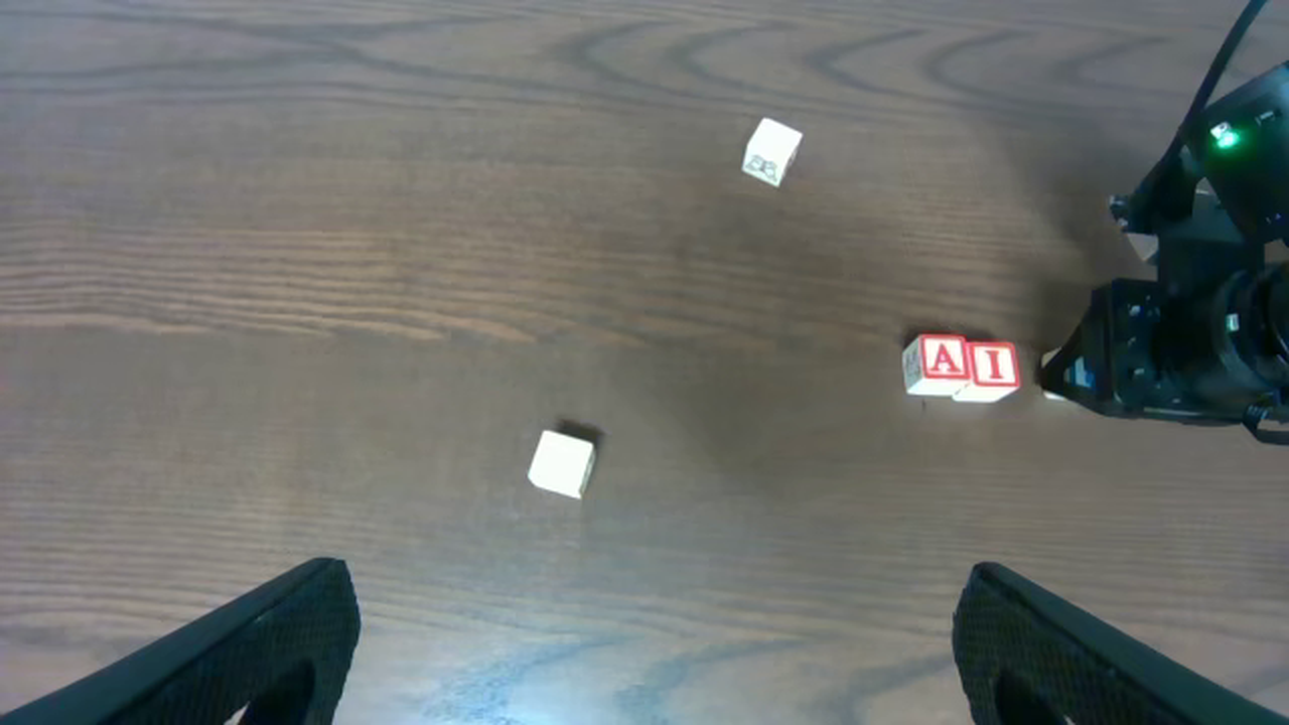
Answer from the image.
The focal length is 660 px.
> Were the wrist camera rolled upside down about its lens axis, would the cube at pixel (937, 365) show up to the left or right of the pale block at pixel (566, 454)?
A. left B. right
A
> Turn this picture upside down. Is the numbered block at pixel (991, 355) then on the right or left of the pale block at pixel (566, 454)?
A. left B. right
A
